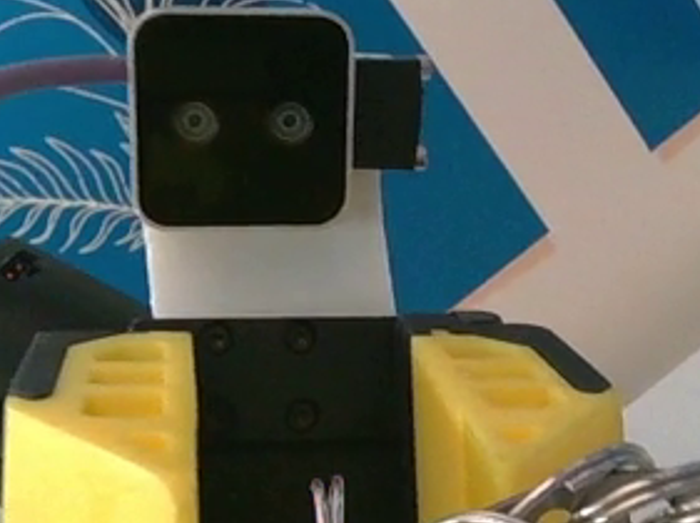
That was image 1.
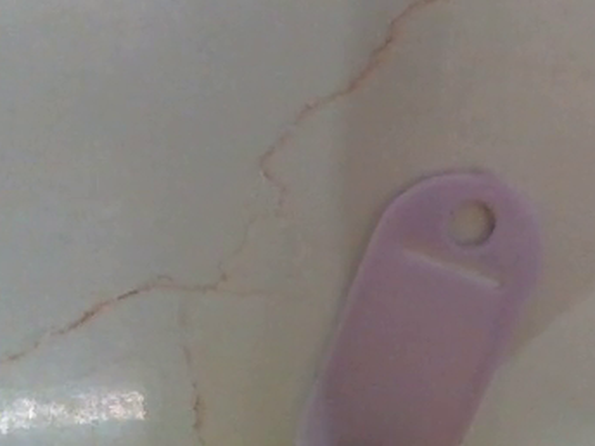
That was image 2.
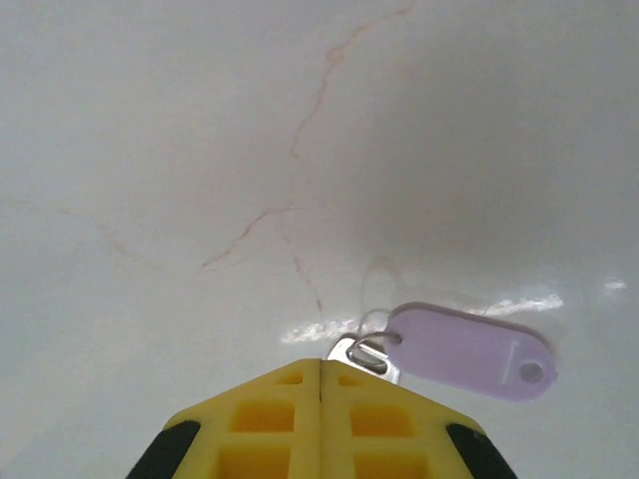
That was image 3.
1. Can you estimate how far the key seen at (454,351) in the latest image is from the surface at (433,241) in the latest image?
It's about 0.036m.
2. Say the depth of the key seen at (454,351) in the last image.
It's roughly 0.122m from the lens.
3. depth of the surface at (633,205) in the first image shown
Estimated at 0.819m.
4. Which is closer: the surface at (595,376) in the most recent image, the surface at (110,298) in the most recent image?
Pretty sure it's the surface at (595,376) in the most recent image.
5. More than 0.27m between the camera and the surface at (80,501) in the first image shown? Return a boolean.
false
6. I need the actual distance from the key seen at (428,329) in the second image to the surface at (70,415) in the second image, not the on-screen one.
roughly 0.050m
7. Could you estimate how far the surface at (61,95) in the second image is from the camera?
0.083m, roughly.
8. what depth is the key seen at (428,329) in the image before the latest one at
It's roughly 0.088m from the lens.
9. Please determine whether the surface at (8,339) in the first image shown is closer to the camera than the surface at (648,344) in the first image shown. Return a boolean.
true
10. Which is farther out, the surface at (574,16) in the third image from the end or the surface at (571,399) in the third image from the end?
It would be the surface at (574,16) in the third image from the end.
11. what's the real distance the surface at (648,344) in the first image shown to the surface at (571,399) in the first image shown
It comes to 0.751m.
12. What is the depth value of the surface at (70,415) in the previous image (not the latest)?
Roughly 0.094m.
